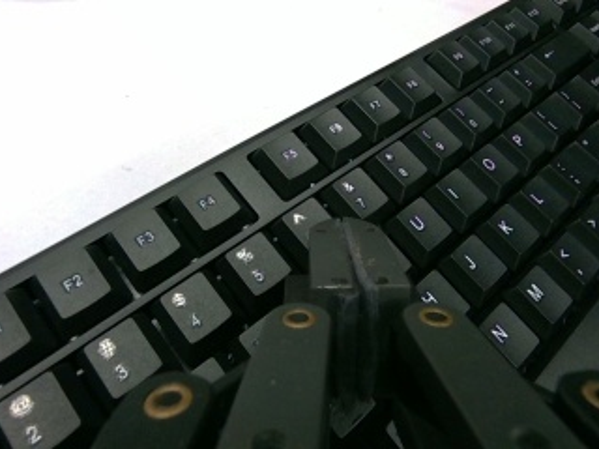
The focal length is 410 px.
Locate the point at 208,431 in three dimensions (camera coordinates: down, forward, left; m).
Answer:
(0.028, 0.055, 0.012)

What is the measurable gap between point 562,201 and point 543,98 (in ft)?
0.17

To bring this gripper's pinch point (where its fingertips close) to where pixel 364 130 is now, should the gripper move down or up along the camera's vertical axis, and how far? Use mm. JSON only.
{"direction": "up", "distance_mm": 39}

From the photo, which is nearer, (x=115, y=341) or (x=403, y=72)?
(x=115, y=341)

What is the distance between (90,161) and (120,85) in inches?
1.42

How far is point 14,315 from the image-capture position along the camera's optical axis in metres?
0.09

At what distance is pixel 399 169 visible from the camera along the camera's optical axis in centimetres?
12.7

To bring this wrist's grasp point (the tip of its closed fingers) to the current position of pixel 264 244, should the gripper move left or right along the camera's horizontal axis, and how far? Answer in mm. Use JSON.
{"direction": "left", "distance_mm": 21}

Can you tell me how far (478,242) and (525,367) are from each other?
3.7 cm

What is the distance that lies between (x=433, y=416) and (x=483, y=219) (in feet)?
0.28

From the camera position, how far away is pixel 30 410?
85mm

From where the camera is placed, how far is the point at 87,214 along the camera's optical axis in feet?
0.43

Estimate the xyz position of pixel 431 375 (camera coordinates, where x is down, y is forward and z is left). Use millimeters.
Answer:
(22, 57, -19)

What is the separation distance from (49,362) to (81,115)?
9.2cm

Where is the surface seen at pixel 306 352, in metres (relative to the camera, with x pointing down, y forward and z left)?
(0.019, 0.061, -0.001)

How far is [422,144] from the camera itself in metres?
0.13

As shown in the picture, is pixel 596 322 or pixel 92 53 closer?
pixel 596 322

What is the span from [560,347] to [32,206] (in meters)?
0.16

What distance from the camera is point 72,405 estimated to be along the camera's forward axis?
3.42 inches

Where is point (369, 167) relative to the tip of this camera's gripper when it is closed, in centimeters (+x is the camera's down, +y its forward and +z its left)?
(-2.5, 1.4, -1.0)

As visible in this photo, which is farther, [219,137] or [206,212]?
[219,137]

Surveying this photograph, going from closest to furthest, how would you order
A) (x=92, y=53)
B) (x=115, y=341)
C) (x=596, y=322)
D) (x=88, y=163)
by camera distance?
(x=115, y=341) < (x=596, y=322) < (x=88, y=163) < (x=92, y=53)

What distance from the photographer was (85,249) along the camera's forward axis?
101 mm

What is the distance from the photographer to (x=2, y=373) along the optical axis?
0.09 metres

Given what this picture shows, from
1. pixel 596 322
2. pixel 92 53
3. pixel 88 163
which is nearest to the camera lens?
pixel 596 322

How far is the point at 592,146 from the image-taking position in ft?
0.48

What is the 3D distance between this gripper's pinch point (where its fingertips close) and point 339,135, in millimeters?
39
